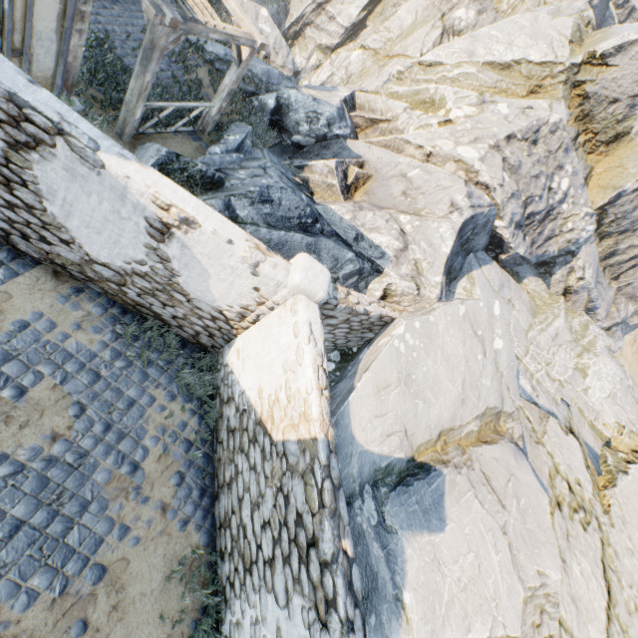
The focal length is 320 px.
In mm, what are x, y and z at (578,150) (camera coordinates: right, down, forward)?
(14221, -9253, 17469)

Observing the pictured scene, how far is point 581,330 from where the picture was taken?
1417 cm

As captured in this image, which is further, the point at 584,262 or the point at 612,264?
the point at 612,264

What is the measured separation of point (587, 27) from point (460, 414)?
25706mm

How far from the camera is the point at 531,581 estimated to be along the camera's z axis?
4566mm

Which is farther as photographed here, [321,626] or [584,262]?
[584,262]

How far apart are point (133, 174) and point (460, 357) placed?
6411mm

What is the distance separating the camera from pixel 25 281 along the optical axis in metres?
5.27

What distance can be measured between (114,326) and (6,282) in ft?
5.30

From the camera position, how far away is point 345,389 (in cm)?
601

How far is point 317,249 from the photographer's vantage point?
762 cm

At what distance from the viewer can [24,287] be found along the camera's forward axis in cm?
523

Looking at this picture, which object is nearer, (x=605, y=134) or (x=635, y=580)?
(x=635, y=580)

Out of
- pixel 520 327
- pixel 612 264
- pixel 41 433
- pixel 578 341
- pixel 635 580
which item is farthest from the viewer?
pixel 612 264

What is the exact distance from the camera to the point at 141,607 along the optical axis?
4.63 metres

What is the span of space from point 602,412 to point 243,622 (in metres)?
12.2

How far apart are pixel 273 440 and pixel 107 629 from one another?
3.24 metres

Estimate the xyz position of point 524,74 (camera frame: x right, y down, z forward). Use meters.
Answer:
(10.99, -13.07, 17.03)

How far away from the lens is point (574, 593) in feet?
20.0

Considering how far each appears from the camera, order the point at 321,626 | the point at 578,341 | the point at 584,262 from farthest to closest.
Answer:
the point at 584,262 → the point at 578,341 → the point at 321,626

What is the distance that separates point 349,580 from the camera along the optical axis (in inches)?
147

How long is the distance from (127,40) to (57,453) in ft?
36.3

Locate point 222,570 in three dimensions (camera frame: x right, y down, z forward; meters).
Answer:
(-1.61, 4.20, 5.32)
